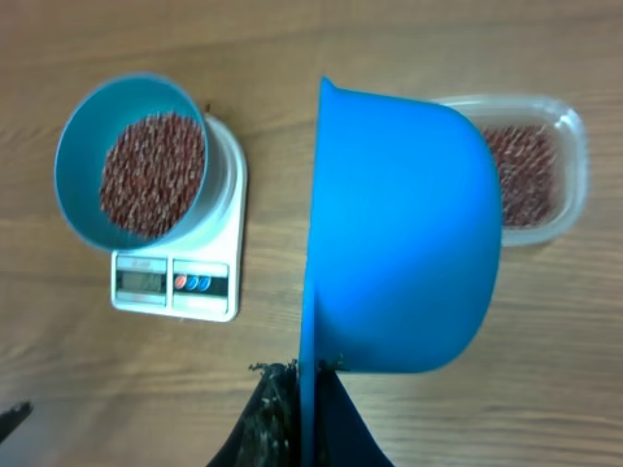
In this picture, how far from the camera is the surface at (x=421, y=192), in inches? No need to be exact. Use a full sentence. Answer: Relative to the camera, the surface at (x=421, y=192) sits at a depth of 4 in.
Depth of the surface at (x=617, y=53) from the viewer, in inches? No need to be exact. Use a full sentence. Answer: From the lens, the surface at (x=617, y=53) is about 15 in away.
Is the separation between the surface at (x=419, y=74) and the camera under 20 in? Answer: yes
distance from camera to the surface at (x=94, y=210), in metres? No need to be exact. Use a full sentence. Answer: In camera coordinates, the surface at (x=94, y=210) has a depth of 0.42 m.
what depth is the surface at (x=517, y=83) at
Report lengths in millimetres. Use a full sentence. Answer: In camera coordinates, the surface at (x=517, y=83) has a depth of 404 mm.
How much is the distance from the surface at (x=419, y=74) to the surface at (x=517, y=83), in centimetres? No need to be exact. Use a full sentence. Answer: The 3D distance between the surface at (x=419, y=74) and the surface at (x=517, y=83) comes to 9 cm.
